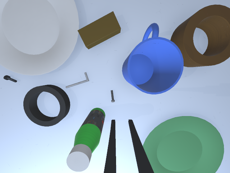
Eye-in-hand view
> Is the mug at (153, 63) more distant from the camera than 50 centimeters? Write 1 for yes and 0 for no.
0
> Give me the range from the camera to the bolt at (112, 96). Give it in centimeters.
24.7 centimeters
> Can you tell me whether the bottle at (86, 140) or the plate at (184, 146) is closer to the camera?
the bottle
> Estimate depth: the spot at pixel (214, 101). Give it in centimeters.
25.6 centimeters
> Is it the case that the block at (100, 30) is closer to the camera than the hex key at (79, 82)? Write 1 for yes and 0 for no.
1
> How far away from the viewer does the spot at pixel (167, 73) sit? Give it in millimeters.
175 millimeters
